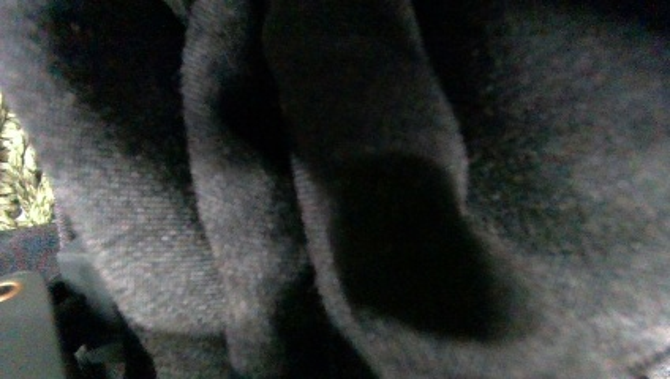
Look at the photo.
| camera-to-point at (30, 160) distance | 11.1 cm |
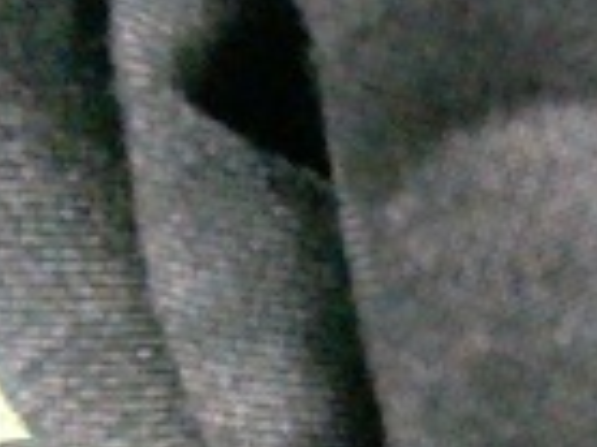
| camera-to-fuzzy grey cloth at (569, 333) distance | 4.9 cm |
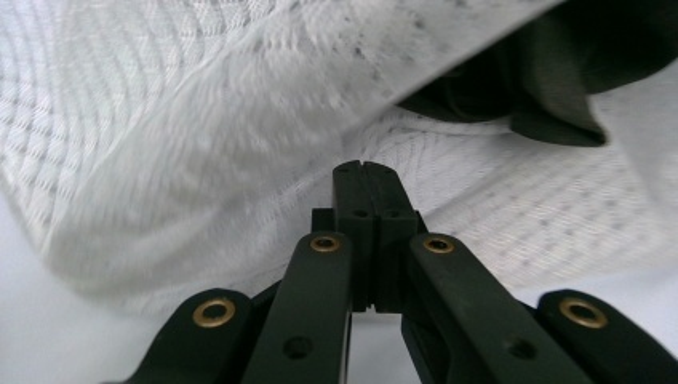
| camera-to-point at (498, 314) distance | 5.6 cm |
